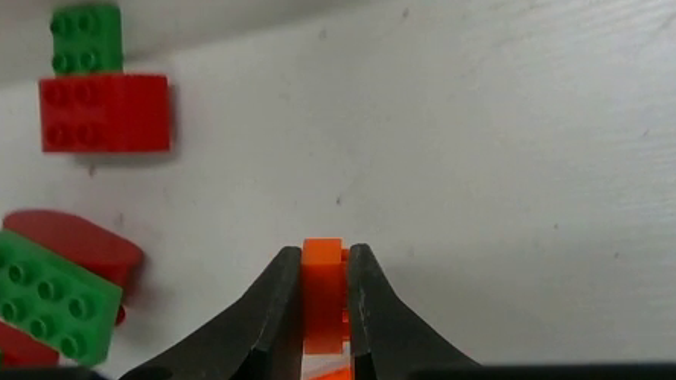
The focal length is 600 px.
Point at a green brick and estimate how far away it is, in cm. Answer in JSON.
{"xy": [38, 291], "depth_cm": 22.5}
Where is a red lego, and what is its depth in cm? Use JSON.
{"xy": [113, 111], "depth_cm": 23.6}
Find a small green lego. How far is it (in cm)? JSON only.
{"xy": [87, 31], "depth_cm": 25.5}
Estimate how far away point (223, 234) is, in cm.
25.3
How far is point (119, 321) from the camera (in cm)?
26.5
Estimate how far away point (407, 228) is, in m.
0.223
